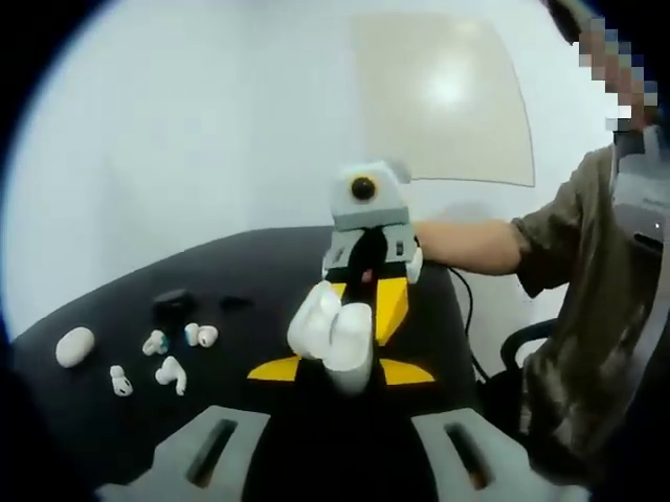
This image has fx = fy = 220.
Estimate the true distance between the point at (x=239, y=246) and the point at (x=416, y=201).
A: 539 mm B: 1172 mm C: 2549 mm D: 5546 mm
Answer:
A
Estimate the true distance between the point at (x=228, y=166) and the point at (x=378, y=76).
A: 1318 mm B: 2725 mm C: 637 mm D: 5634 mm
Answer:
C
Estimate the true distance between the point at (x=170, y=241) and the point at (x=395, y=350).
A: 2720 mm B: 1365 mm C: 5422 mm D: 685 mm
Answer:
D
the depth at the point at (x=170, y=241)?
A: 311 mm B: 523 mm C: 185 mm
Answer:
B
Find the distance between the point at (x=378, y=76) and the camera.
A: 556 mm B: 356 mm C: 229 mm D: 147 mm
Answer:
A
